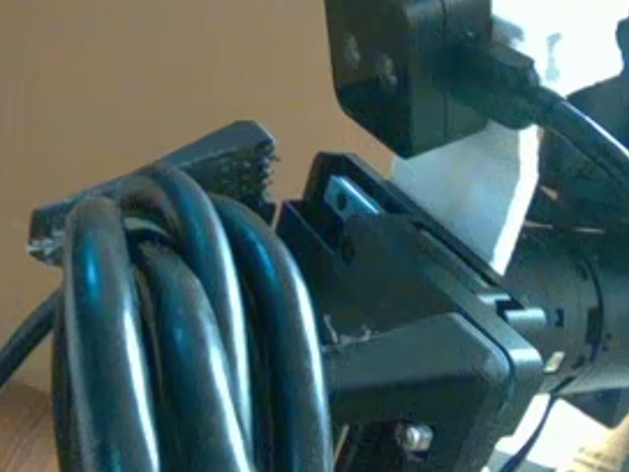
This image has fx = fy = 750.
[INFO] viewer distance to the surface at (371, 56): 19.3 cm.
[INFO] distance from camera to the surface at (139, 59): 81.2 cm.
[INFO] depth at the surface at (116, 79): 81.4 cm.
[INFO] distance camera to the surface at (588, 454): 262.9 cm.
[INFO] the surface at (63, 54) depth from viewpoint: 80.9 cm.
